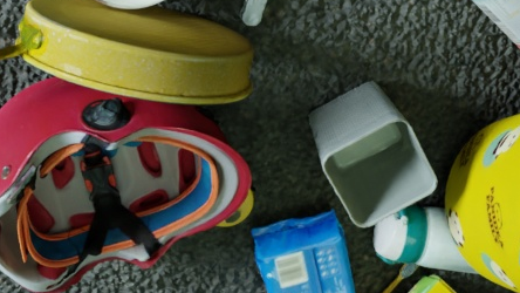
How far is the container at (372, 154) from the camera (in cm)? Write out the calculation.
Edge pixels: (338, 96), (400, 210)
Real size: about 12.6 cm
Size in pixels = sqrt((400 - 338)^2 + (210 - 96)^2) = 130 px
Focal length: about 1070 px
Depth = focal length * real size / size in pixels = 1070 * 12.6 / 130 = 103.7 cm
